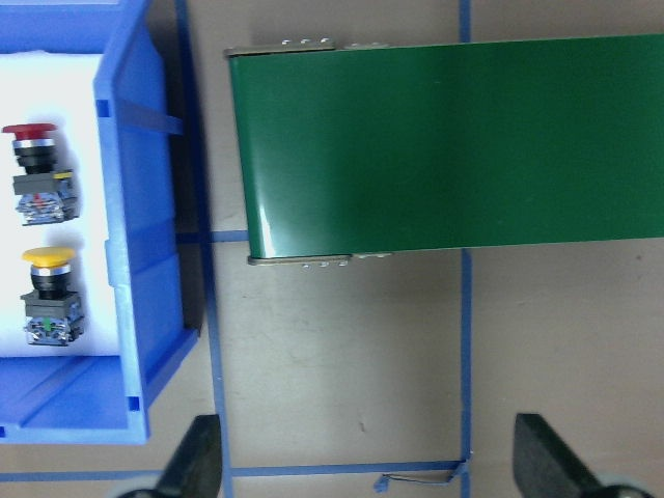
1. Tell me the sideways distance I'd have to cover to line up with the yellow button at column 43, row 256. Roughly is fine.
left by 0.25 metres
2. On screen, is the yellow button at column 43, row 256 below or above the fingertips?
above
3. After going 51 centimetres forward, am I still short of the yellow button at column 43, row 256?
no
